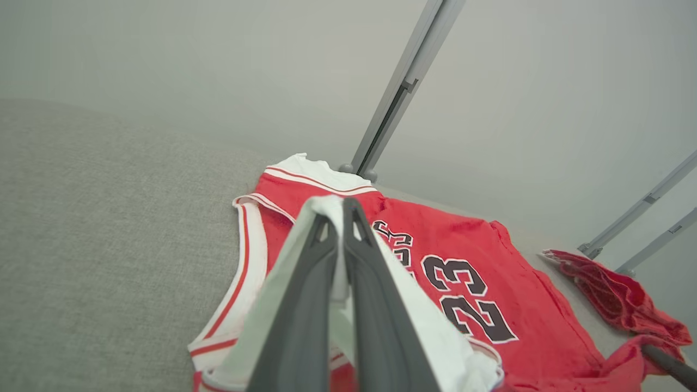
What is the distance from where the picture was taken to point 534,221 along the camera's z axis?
978 mm

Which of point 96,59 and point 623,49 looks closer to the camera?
point 96,59

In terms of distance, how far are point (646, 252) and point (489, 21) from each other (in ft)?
3.87

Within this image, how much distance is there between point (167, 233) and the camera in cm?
22.1

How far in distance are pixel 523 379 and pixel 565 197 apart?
94.8cm

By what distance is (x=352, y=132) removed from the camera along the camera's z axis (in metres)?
0.69

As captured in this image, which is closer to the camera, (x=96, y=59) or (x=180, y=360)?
(x=180, y=360)

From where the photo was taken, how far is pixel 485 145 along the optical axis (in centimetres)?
76.6

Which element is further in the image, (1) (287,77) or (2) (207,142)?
(1) (287,77)

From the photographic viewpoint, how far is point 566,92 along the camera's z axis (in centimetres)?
70.1

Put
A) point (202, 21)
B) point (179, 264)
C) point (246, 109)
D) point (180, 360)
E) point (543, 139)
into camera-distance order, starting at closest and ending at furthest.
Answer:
point (180, 360) < point (179, 264) < point (202, 21) < point (246, 109) < point (543, 139)

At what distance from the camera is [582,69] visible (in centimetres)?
66.9

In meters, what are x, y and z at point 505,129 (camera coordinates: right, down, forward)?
(0.440, -0.153, 0.745)

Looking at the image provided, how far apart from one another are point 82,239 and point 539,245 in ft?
2.05

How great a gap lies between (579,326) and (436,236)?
201 millimetres

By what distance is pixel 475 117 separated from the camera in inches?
28.14

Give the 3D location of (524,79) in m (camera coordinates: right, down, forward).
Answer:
(0.445, -0.267, 0.669)

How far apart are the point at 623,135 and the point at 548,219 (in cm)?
35.4

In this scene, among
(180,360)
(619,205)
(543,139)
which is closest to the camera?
(180,360)

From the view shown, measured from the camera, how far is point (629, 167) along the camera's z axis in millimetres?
884

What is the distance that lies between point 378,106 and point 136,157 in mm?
512

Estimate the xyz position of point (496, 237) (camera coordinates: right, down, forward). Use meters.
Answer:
(0.231, 0.084, 0.415)

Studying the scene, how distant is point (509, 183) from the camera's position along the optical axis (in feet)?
2.81
